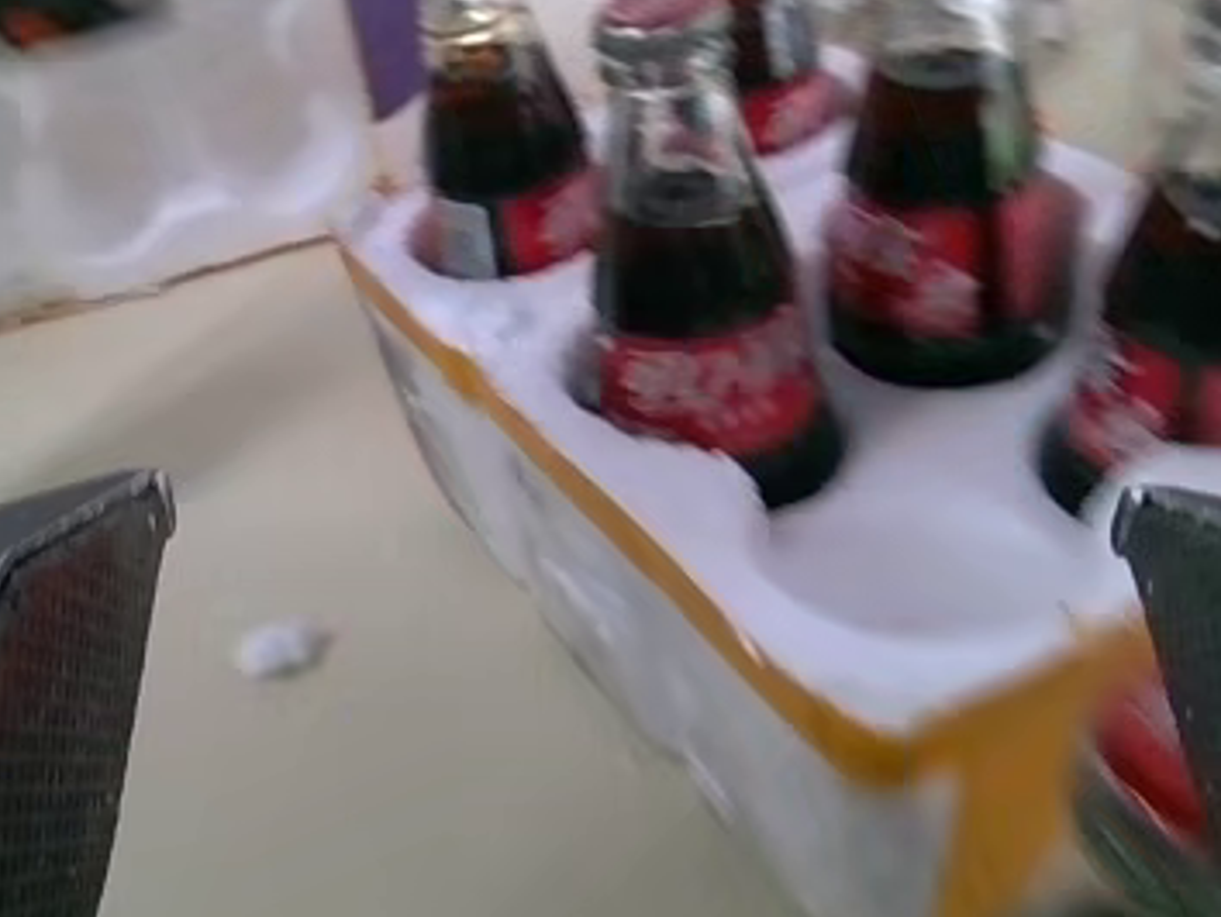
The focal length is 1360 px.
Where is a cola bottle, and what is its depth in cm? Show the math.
Position in the image: (705, 353)
Opposite edges: (599, 273), (779, 224)
Apparent span = √((779 − 599)² + (273 − 224)²) = 187 px
Physical span ≈ 4.1 cm
Depth = focal length × physical span ÷ apparent span = 1360 × 4.1 ÷ 187 = 29.8 cm
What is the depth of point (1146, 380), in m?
0.274
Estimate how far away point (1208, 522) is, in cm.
9.1
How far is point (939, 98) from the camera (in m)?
0.315
